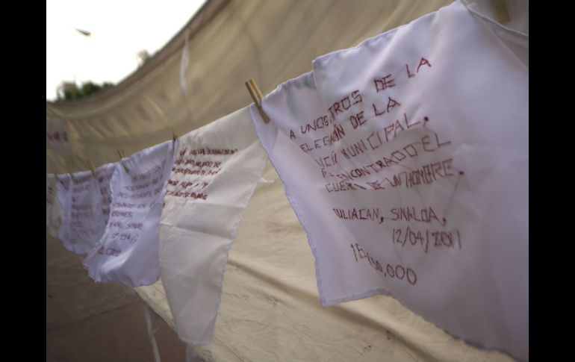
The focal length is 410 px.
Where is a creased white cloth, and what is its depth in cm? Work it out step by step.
Position in the image: (207, 219)
Endpoints: (182, 339), (231, 113)
Apparent size = sqrt((231 - 182)^2 + (339 - 113)^2) = 231 px
Actual size: about 37.6 cm
Depth = focal length * actual size / apparent size = 410 * 37.6 / 231 = 66.7 cm
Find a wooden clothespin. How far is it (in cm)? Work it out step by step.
Position in the image: (257, 98)
Endpoints: (249, 79), (266, 122)
Apparent size = sqrt((266 - 249)^2 + (122 - 79)^2) = 46 px
Actual size: about 6.9 cm
Depth = focal length * actual size / apparent size = 410 * 6.9 / 46 = 61.5 cm
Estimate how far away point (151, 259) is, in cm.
77.5
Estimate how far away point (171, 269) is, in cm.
67.9
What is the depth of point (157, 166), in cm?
86.7
